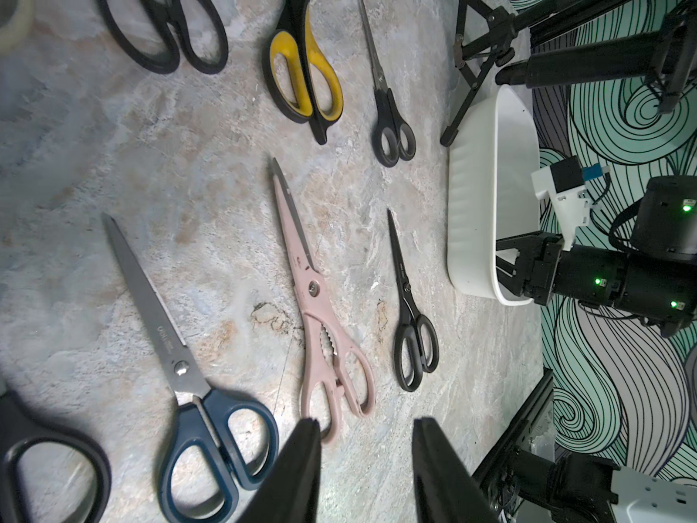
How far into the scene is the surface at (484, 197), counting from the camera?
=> About 31.5 cm
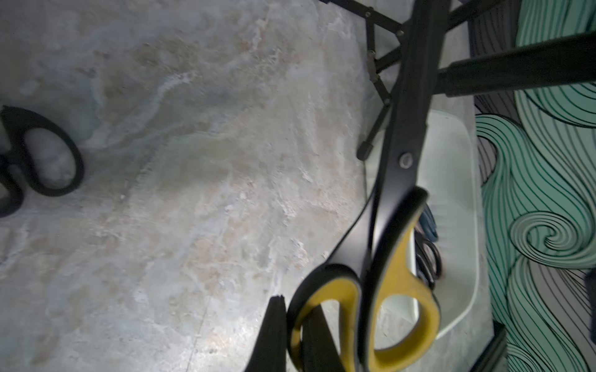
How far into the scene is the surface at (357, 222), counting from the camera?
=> About 8.5 cm
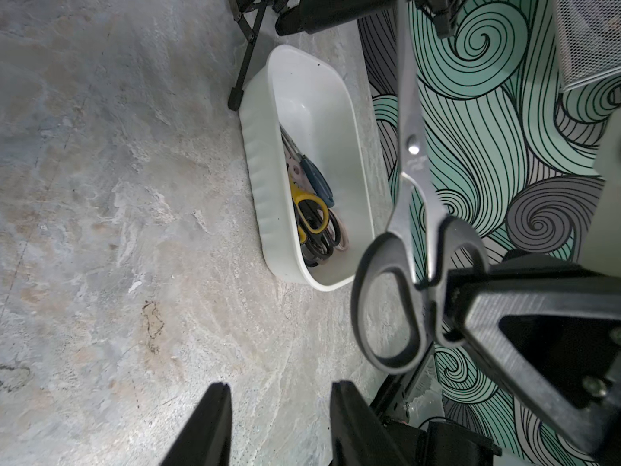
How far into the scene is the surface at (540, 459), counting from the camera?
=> About 65.6 cm
